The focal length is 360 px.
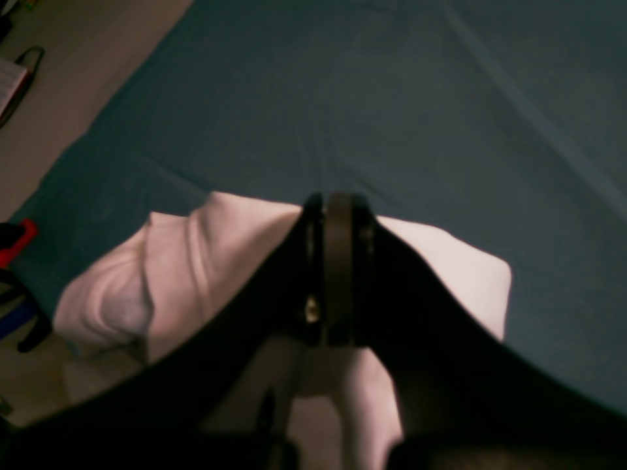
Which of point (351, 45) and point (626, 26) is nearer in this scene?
point (626, 26)

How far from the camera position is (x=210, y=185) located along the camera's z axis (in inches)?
13.20

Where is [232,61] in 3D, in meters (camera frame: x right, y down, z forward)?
(-0.084, -0.183, 0.386)

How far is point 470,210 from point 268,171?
0.558ft

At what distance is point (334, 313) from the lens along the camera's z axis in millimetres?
92

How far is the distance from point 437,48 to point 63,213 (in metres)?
0.42

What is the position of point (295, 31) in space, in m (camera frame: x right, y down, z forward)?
(-0.017, -0.202, 0.358)

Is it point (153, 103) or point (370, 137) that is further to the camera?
point (153, 103)

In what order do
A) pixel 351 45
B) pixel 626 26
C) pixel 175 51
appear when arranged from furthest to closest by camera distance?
1. pixel 175 51
2. pixel 351 45
3. pixel 626 26

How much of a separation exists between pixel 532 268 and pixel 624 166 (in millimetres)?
76

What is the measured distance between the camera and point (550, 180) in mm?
197

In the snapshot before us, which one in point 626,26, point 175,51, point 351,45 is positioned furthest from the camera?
point 175,51

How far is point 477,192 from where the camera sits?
0.21m

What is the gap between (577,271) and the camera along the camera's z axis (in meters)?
0.17

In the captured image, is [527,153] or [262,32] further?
[262,32]

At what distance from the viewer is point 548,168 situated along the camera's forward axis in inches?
7.85

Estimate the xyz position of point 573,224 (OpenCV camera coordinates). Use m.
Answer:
(0.142, -0.006, 0.183)

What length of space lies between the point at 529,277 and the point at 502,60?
0.518ft

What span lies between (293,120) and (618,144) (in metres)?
0.23

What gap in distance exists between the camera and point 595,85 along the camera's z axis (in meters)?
0.20

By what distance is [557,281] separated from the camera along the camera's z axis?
0.579 ft

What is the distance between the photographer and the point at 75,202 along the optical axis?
1.372 feet

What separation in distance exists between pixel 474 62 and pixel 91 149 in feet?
1.39
